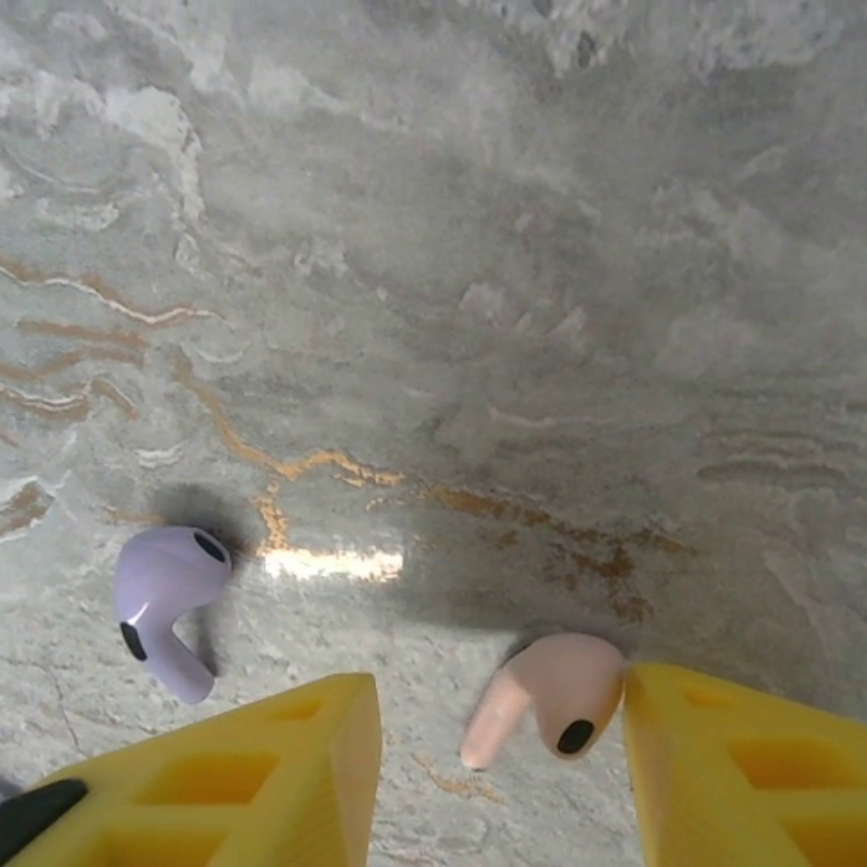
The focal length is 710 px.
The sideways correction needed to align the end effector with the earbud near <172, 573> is 2 inches left.
